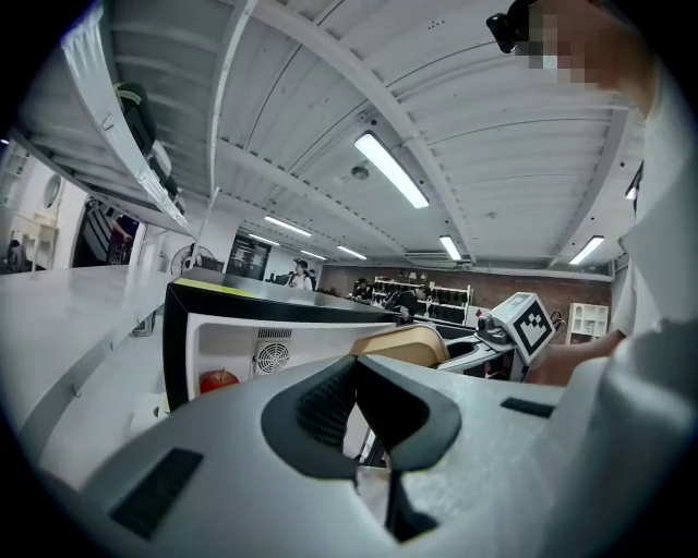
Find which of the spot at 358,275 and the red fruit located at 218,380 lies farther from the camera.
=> The spot at 358,275.
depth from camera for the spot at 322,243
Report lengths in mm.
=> 4344 millimeters.
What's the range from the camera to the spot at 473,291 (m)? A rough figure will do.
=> 3.54 meters.
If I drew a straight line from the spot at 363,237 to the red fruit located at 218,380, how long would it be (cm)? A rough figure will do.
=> 422 centimeters.
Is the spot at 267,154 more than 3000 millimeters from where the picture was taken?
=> No.
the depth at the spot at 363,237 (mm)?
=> 4226 millimeters.
